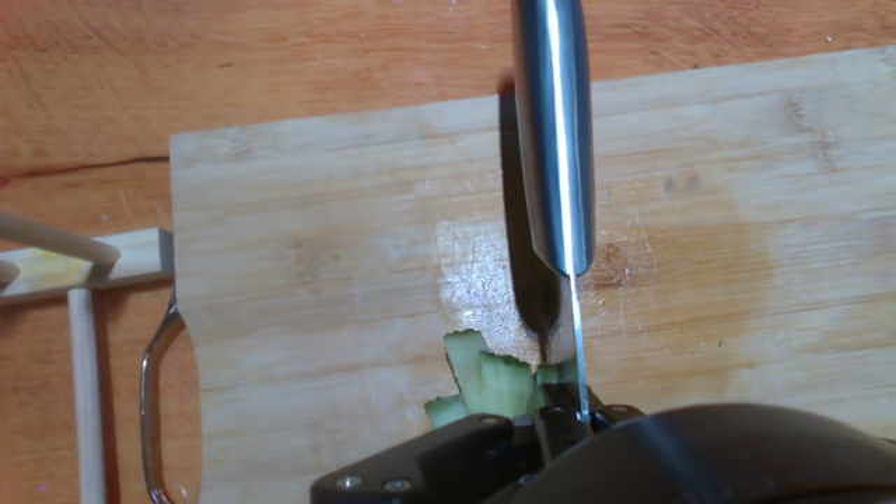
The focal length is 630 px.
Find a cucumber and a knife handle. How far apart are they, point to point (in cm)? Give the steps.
Cucumber: at (440, 405), depth ~ 25.5 cm
Knife handle: at (549, 21), depth ~ 17.5 cm
Difference in the image plane ~ 12.9 cm
Depth difference = 25.5 - 17.5 = 8.0 cm
Distance = sqrt(difference in the image plane**2 + depth difference**2) = sqrt(12.9**2 + 8.0**2) = 15.2 cm
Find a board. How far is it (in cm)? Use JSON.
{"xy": [353, 249], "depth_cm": 26.9}
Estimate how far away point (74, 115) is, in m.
0.30
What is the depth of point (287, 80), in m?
0.30
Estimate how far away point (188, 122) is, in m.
0.30
